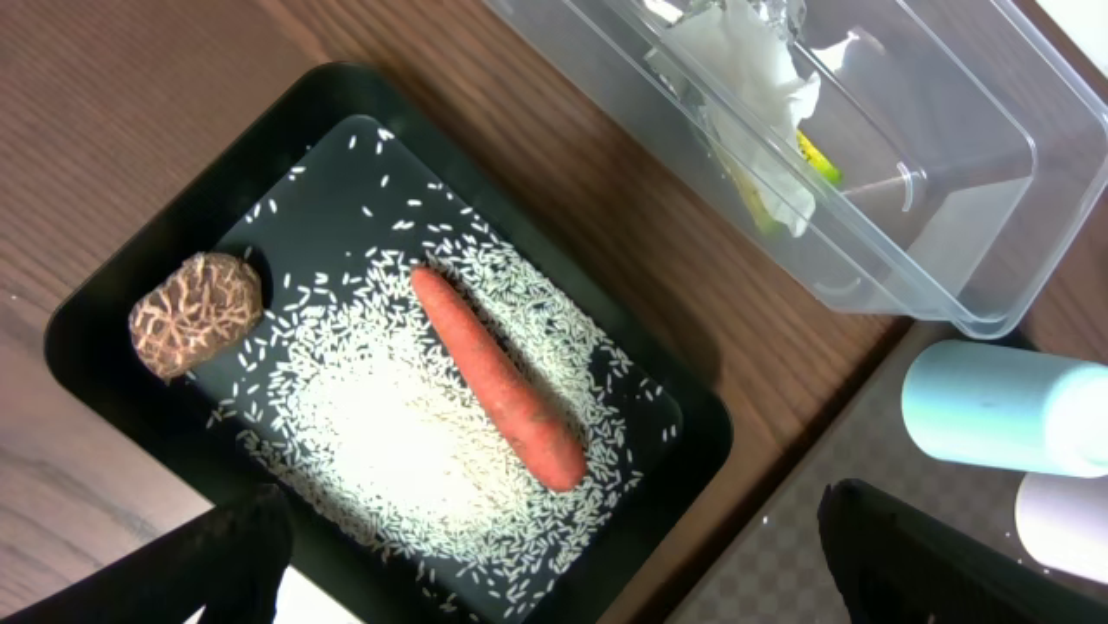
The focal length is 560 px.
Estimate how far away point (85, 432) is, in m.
0.265
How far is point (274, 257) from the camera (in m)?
0.281
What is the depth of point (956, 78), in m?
0.293
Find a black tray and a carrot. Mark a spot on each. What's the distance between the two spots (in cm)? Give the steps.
Black tray: at (156, 413), depth ≈ 26.4 cm
Carrot: at (528, 423), depth ≈ 27.7 cm
Gap across the image ≈ 17.6 cm
Depth gap = 27.7 - 26.4 = 1.3 cm
Straight-line distance = √(gap across the image² + depth gap²) = √(17.6² + 1.3²) = 17.6 cm
